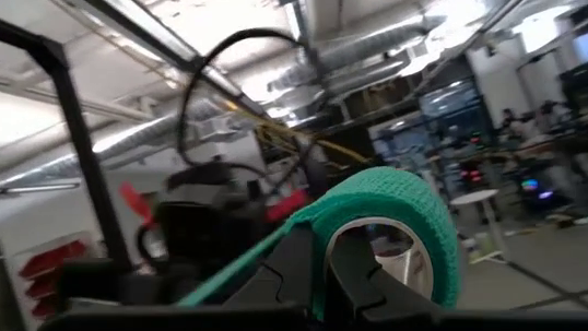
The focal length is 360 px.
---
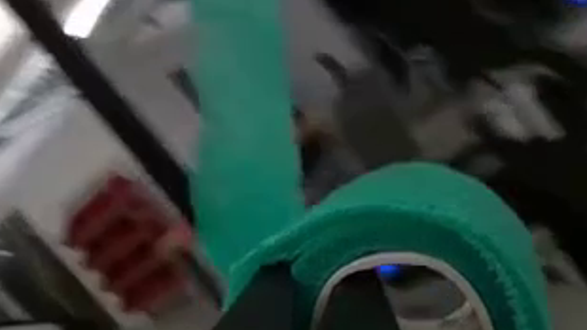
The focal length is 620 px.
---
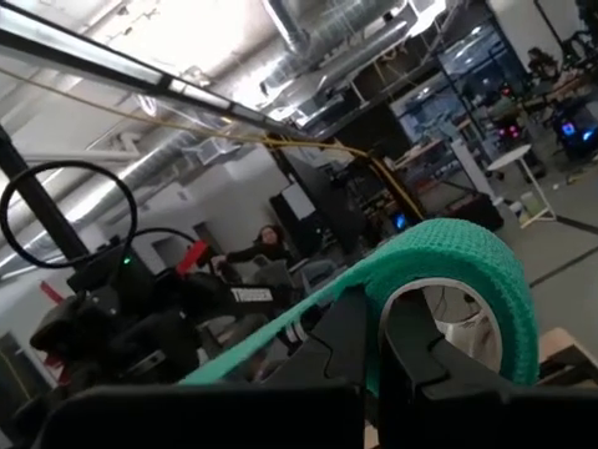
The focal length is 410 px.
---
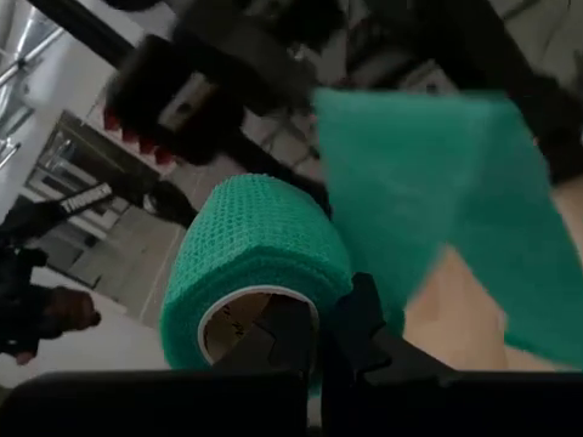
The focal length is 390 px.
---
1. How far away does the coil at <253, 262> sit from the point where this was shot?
0.08 m
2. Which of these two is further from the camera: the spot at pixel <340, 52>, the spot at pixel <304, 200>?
the spot at pixel <340, 52>
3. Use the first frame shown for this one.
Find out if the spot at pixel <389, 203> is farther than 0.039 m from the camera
yes
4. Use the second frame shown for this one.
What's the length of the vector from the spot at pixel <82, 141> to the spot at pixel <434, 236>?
5.27 m
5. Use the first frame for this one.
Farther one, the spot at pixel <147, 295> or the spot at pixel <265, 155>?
the spot at pixel <265, 155>
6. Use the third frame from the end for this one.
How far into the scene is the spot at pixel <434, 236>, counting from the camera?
0.10 m
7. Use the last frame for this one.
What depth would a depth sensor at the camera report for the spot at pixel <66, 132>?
5.00 m
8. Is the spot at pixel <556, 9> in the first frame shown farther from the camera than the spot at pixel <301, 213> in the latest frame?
yes
